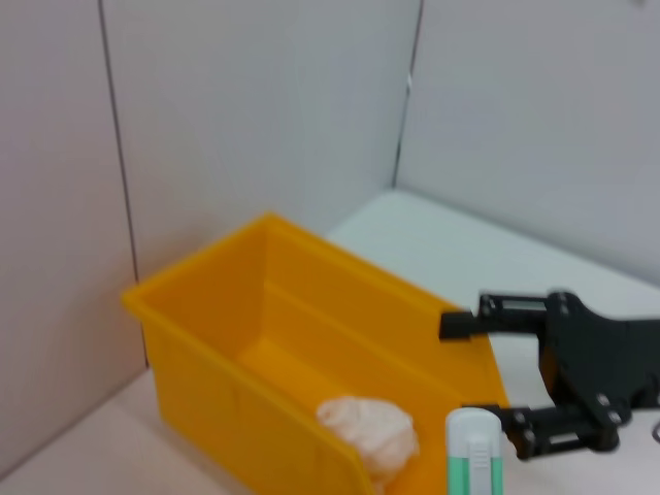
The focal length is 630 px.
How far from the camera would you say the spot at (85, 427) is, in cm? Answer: 45.4 cm
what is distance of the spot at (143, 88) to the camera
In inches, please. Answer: 15.3 in
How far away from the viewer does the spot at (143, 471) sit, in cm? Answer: 42.8 cm
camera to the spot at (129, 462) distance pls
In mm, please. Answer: 433 mm
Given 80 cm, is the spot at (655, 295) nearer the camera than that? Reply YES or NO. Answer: YES
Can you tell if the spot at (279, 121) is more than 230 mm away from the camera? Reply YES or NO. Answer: YES
